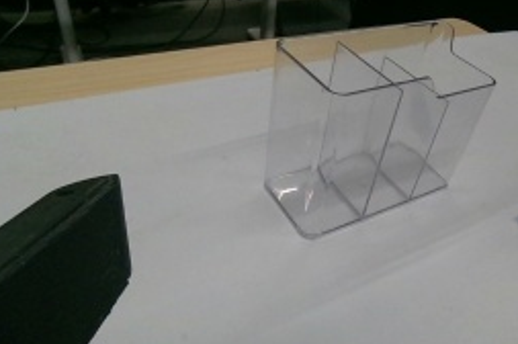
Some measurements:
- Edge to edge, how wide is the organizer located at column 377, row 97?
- Approximately 13.3 cm.
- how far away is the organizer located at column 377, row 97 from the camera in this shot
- Approximately 21.7 cm.
